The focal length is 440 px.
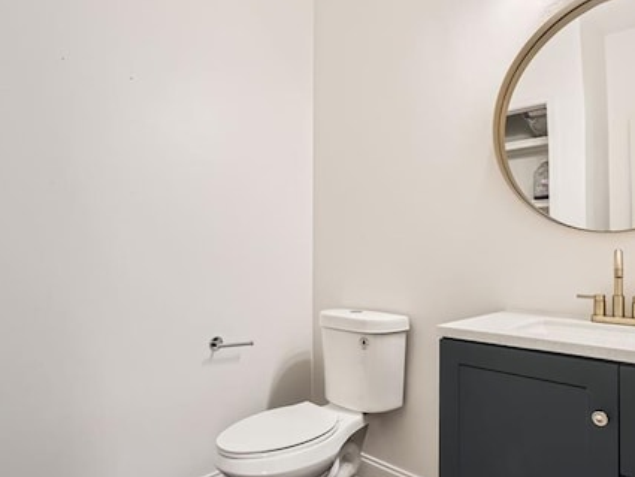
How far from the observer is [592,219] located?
1.34 metres

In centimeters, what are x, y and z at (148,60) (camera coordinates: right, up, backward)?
(-63, 68, -183)

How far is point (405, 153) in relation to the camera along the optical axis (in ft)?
6.28

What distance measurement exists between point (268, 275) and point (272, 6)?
4.23 ft

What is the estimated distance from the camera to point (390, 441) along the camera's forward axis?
1.92 meters

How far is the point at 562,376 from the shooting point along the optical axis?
986 mm

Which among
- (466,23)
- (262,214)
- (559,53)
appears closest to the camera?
(559,53)

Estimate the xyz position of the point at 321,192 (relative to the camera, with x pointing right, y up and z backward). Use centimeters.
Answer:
(3, 23, -230)

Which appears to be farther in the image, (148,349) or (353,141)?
(353,141)

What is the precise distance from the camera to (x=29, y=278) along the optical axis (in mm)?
1534

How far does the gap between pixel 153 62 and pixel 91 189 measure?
56cm

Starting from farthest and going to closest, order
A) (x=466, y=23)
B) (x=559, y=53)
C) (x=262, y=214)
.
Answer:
(x=262, y=214) > (x=466, y=23) > (x=559, y=53)

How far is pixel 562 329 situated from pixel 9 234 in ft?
5.72

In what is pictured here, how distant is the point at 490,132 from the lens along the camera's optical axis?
1.62 metres

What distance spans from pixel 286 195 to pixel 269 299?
0.52m

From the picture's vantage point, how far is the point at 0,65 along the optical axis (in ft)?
4.95

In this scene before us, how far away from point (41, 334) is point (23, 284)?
0.55 ft

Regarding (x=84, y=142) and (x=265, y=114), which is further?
(x=265, y=114)

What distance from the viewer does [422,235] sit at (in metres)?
1.83

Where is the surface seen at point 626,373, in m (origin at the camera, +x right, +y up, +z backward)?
(0.67, -0.29, -0.88)

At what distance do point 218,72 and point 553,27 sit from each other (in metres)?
1.34

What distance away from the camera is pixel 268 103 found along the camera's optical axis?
219 cm

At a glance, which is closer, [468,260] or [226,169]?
[468,260]
